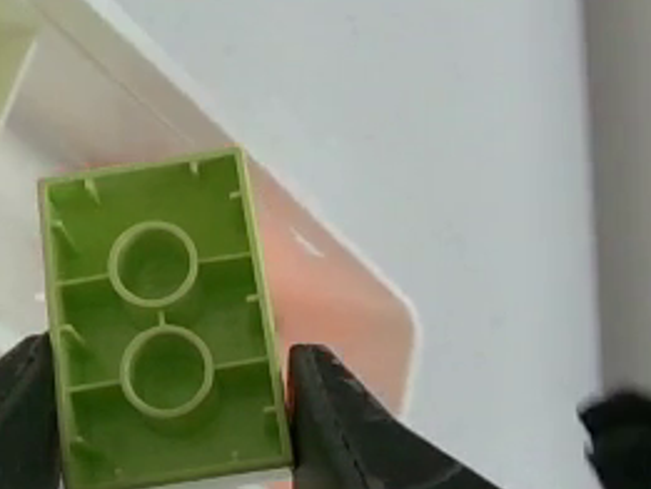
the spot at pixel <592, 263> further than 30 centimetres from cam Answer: Yes
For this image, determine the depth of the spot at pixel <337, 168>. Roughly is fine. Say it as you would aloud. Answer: Forty-six centimetres
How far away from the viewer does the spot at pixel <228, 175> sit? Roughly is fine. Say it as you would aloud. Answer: Fifteen centimetres
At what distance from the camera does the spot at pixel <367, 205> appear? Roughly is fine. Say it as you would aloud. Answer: Forty-eight centimetres
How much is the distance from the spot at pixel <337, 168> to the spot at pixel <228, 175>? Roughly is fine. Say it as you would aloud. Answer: Thirty-one centimetres
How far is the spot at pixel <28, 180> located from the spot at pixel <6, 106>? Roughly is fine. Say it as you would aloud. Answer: Five centimetres
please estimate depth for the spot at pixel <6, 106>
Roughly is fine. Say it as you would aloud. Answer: Twenty-five centimetres
